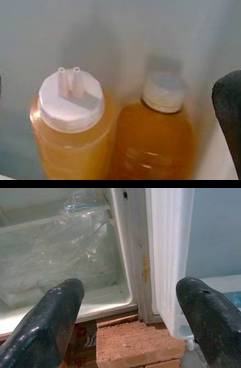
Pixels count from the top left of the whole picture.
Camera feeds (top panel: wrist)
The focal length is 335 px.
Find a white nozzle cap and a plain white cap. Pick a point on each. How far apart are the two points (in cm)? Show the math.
White nozzle cap: pixel (70, 103), depth: about 20.4 cm
Plain white cap: pixel (164, 91), depth: about 22.0 cm
Gap in the image plane: about 6.1 cm
Depth gap = 22.0 - 20.4 = 1.6 cm
Distance = sqrt(gap in the image plane^2 + depth gap^2) = sqrt(6.1^2 + 1.6^2) = 6.3 cm
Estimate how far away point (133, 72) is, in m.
0.263
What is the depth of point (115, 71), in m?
0.265
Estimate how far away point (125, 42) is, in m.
0.253
